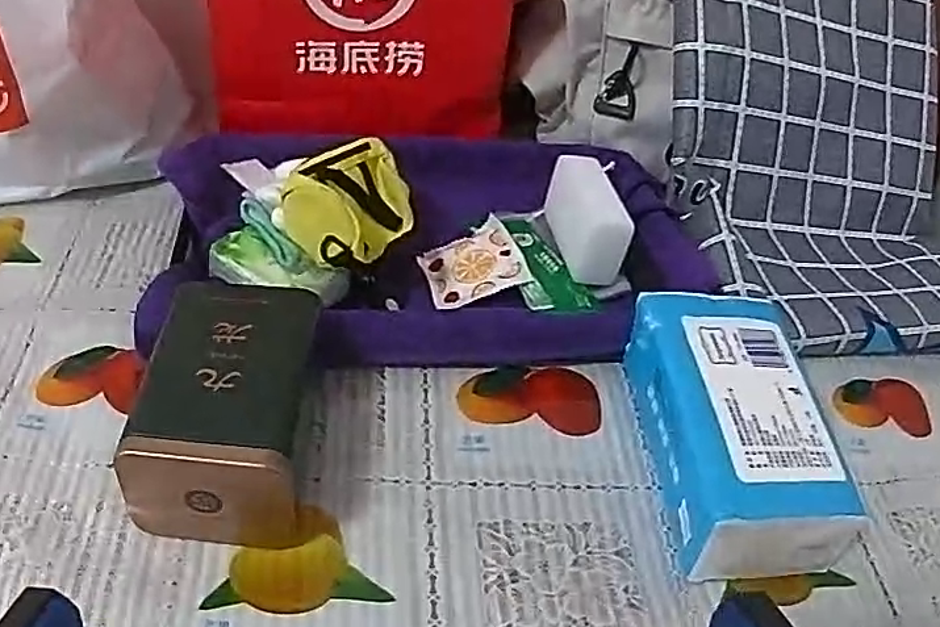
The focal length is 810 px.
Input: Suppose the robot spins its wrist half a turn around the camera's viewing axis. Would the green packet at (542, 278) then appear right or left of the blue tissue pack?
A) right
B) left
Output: A)
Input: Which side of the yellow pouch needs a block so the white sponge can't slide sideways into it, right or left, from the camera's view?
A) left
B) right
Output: B)
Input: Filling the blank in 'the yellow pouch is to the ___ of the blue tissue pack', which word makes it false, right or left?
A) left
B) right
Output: B)
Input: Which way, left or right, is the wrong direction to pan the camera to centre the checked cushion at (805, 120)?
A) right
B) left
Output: B)
